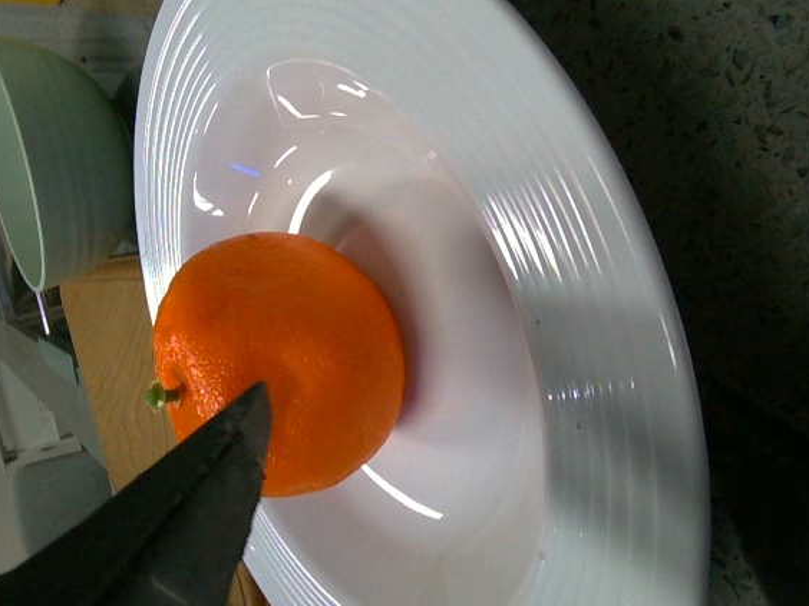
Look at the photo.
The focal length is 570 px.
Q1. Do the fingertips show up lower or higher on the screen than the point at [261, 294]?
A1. lower

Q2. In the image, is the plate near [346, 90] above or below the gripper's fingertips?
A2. above

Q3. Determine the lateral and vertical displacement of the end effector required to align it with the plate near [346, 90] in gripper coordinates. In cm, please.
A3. left: 2.8 centimetres, up: 3.8 centimetres

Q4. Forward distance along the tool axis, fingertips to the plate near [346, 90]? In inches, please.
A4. 2.6 inches

